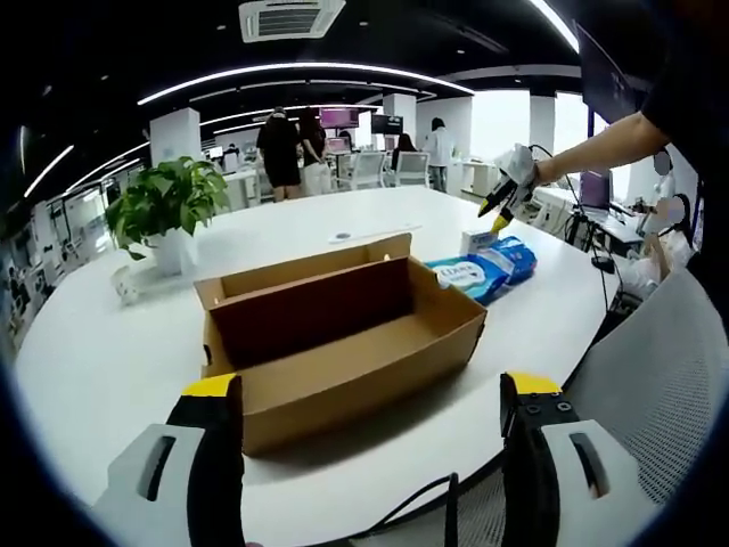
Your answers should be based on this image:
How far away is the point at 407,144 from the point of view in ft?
9.957

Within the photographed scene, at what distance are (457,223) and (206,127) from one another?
7005mm

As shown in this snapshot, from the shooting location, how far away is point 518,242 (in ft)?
1.554

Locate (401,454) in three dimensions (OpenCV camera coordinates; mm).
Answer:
(28, 179, 187)

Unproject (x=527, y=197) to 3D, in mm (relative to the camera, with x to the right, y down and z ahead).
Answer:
(328, -158, 417)

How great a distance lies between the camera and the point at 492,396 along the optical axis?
237 mm

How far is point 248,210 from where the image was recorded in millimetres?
994

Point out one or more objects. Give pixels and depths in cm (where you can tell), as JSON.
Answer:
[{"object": "brown shoe box", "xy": [342, 336], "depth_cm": 33.0}, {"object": "mesh chair", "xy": [661, 376]}, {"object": "potted plant", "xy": [164, 199]}]

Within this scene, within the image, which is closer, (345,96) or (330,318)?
(330,318)

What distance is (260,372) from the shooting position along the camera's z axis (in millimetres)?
267

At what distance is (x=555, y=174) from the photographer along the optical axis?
0.356 meters

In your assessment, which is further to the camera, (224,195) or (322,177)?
(322,177)

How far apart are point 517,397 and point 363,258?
0.428m

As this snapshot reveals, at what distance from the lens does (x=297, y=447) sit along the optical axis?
0.189 m

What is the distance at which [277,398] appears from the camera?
0.779ft

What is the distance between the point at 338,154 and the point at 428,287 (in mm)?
3343

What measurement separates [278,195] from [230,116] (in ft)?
14.445

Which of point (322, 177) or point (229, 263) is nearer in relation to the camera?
point (229, 263)
